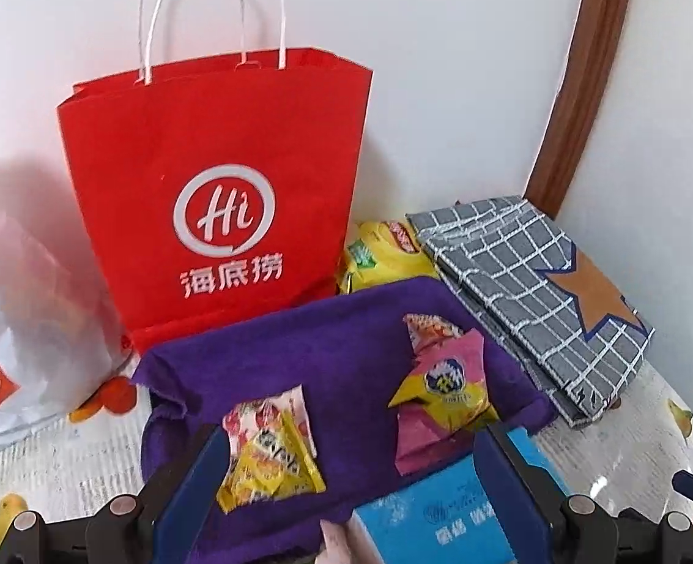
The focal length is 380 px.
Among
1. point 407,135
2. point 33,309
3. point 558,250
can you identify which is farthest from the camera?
point 558,250

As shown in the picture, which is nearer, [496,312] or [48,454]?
[48,454]

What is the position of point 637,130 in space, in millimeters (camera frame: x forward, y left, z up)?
(447, -473, 271)

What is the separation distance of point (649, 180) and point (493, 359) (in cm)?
44.9

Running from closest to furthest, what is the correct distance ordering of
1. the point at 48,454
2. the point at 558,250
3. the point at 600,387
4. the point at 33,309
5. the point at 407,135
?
the point at 33,309 < the point at 48,454 < the point at 600,387 < the point at 407,135 < the point at 558,250

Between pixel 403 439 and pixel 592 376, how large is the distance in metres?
0.232

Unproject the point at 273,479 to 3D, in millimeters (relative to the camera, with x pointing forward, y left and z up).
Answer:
(226, 51, -133)

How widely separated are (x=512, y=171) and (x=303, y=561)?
652mm

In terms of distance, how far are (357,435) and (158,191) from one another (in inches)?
10.17

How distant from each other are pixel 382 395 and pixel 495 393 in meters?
0.114

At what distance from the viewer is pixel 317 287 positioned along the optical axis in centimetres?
38.9

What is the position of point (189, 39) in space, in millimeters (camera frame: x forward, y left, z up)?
(270, 142, 227)

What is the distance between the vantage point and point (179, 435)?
10.81 inches

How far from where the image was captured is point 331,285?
39.9 cm

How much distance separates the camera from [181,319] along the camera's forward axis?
0.336 metres

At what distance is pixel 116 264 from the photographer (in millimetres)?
267

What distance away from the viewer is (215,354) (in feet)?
1.140

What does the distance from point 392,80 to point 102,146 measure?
32.6 centimetres

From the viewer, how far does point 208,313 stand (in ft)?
1.137

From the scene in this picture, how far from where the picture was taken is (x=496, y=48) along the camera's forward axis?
0.424 meters

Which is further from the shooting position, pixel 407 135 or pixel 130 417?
pixel 407 135

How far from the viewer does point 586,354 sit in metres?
0.378

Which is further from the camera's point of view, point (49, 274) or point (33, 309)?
point (49, 274)
